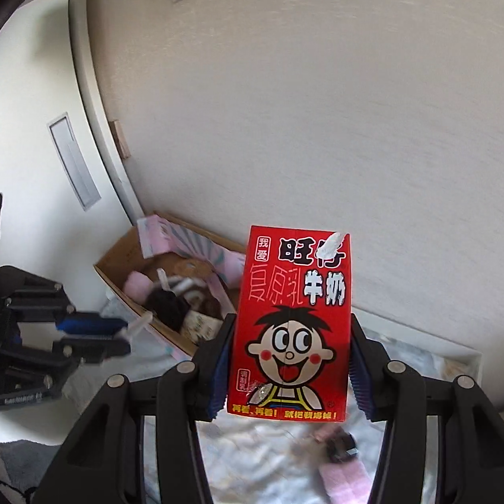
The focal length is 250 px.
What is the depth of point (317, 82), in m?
0.175
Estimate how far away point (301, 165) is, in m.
0.250
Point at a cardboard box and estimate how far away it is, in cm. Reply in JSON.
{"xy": [124, 258], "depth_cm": 40.5}
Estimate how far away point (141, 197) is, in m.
0.464
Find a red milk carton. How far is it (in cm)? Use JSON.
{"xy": [290, 355], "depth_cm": 8.8}
